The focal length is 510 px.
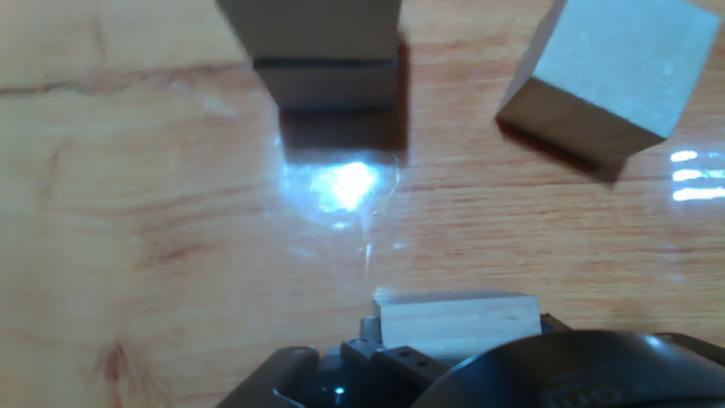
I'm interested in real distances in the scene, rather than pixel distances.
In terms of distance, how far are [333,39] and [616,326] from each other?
0.192 metres

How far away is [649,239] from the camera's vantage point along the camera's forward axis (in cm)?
25.7

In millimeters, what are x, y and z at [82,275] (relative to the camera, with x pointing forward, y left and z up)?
(253, 141, -34)

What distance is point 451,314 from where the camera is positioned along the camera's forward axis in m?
0.166

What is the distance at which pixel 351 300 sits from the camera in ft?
0.829

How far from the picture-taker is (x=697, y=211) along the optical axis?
25.9 centimetres

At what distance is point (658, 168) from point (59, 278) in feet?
0.997

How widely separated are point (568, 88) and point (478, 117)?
65 mm

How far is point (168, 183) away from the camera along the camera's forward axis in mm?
257

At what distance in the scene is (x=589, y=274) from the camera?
255mm

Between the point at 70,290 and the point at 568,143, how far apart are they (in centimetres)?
25.2

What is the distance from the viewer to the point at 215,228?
10.06 inches

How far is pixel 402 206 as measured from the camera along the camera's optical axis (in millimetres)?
258

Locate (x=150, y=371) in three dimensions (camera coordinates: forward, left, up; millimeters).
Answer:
(249, 106, -80)

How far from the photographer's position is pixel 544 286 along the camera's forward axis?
25.4cm

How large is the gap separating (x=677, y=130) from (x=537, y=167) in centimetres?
7.5

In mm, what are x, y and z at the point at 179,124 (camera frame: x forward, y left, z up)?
(260, 96, 42)

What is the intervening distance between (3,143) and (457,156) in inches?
9.00
